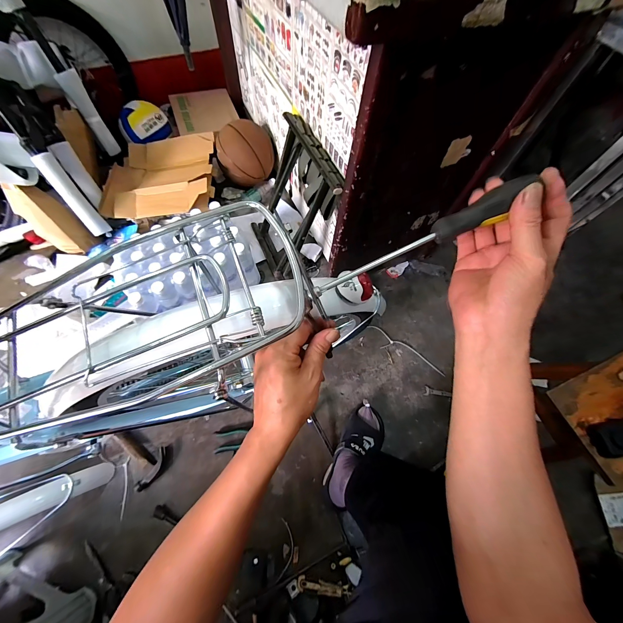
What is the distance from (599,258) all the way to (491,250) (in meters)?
1.35

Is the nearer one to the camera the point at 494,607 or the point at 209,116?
the point at 494,607

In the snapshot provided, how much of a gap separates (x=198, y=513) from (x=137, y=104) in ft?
4.63

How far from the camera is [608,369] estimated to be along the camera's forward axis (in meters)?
0.51

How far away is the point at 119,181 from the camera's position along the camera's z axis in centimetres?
100.3

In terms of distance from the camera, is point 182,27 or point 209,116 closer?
point 182,27

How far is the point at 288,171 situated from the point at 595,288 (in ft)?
4.15

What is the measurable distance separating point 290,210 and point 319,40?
580mm

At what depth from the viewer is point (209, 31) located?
1175 mm

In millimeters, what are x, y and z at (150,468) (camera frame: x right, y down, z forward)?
(-433, 423, 715)

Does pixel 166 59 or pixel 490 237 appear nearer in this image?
pixel 490 237

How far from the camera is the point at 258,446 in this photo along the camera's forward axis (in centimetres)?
26.1

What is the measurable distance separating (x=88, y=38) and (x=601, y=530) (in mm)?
2362

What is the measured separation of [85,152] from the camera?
3.281ft

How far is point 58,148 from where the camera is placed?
861 millimetres

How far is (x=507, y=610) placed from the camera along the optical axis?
208 millimetres

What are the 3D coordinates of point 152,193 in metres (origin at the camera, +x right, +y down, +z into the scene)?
(-0.579, -0.430, 0.973)

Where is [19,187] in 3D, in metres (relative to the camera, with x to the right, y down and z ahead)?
(-0.907, -0.384, 0.827)

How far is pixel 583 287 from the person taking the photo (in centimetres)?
105.0

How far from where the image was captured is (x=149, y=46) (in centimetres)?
113.9

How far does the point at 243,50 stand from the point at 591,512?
74.44 inches

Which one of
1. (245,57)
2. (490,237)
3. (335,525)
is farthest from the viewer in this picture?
(245,57)

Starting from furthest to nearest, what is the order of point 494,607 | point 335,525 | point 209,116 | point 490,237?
point 209,116, point 335,525, point 490,237, point 494,607
